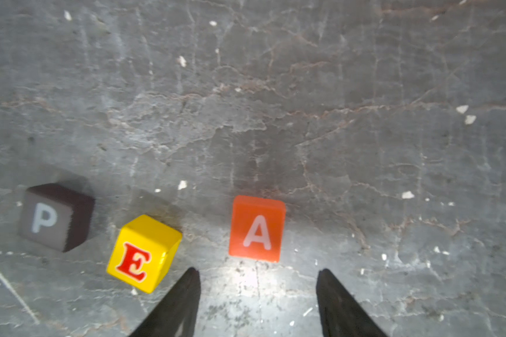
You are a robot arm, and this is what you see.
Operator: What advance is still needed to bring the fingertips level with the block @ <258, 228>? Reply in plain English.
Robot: The approach-axis offset between the TCP and the block @ <258, 228> is 16 mm.
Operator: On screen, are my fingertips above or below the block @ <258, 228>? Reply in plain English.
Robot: In the image, the fingertips are below the block @ <258, 228>.
